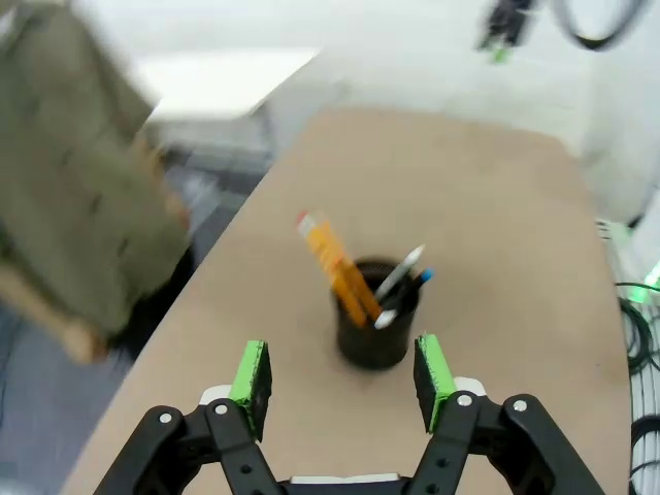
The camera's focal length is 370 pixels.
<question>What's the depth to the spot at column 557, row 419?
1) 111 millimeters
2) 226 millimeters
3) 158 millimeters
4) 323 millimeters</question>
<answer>4</answer>
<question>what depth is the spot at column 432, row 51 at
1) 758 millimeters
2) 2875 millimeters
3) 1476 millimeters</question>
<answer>3</answer>
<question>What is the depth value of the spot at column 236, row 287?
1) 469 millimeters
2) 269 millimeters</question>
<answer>1</answer>
